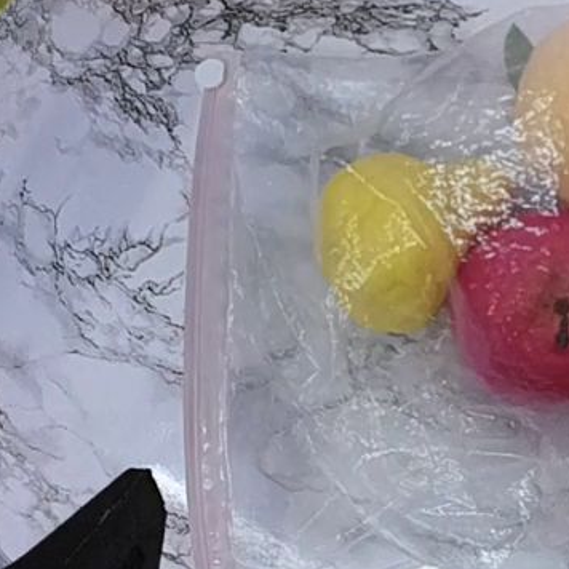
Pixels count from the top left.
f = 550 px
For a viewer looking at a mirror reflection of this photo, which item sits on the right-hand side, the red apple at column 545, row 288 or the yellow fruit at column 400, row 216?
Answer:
the yellow fruit
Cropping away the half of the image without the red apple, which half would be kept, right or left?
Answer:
right
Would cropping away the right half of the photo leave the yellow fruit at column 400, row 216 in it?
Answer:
no
